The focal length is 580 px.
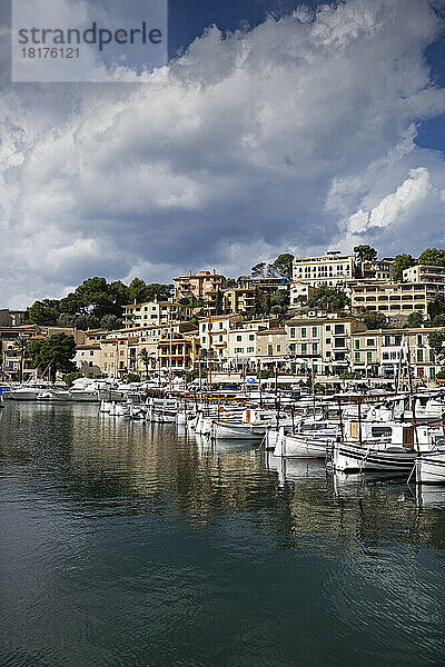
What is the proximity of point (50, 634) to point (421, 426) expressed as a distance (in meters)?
18.4

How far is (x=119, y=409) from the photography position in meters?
58.3

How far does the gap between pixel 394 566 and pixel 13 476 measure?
18.2 metres

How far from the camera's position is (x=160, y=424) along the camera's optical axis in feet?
167

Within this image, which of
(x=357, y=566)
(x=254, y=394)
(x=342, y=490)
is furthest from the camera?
(x=254, y=394)

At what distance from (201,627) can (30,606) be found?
400 cm

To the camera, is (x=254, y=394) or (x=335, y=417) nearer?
(x=335, y=417)

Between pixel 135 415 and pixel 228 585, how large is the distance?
41.5 meters

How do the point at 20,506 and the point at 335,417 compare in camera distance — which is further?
the point at 335,417

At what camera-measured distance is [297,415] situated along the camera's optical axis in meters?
40.0

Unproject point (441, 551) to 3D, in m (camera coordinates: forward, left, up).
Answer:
(16.34, -6.16, -6.16)

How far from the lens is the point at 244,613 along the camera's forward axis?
12773mm

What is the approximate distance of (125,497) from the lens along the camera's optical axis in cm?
2264

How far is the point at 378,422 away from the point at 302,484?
6667 mm

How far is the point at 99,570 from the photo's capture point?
1509cm

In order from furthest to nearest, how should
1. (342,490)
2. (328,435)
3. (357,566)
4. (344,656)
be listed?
(328,435) → (342,490) → (357,566) → (344,656)

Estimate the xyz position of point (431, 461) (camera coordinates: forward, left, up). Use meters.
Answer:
(23.17, -8.33, -5.13)

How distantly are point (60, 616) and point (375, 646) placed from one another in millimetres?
6627

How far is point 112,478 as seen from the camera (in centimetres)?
2642

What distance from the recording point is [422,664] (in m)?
10.9

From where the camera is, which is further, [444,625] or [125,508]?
[125,508]

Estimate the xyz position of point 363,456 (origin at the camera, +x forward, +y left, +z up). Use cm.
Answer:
(2566, -622, -544)

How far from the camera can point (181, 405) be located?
5512 cm
